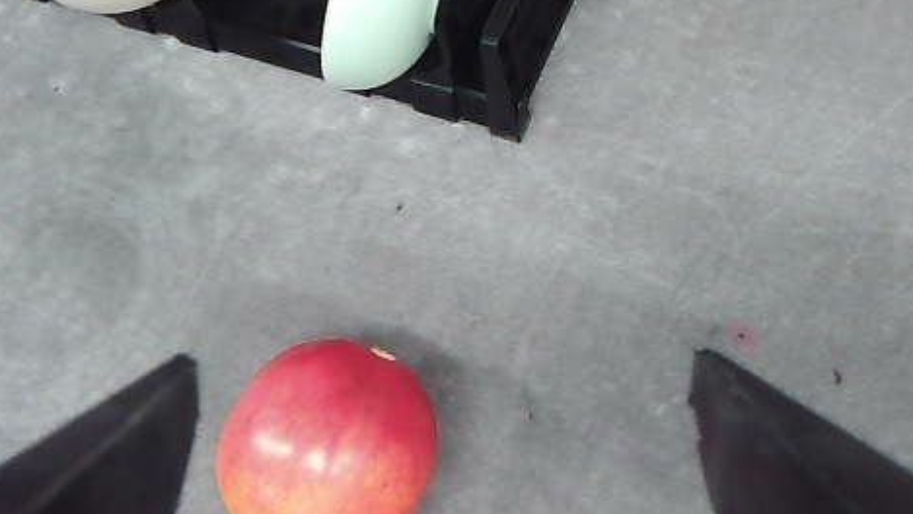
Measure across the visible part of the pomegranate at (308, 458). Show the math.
Physical size ≈ 7.9 cm
Opposite edges: (217, 480), (434, 428)
Size in pixels = √((434 - 217)² + (480 - 428)²) = 223 px
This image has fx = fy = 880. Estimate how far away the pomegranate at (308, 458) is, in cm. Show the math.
Depth = focal length × physical size / size in pixels = 880 × 7.9 / 223 = 31.2 cm
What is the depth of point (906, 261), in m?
0.36
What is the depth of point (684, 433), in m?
0.34
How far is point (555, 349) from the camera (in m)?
0.37
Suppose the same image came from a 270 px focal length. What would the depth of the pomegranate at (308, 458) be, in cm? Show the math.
Depth = focal length × physical size / size in pixels = 270 × 7.9 / 223 = 9.6 cm
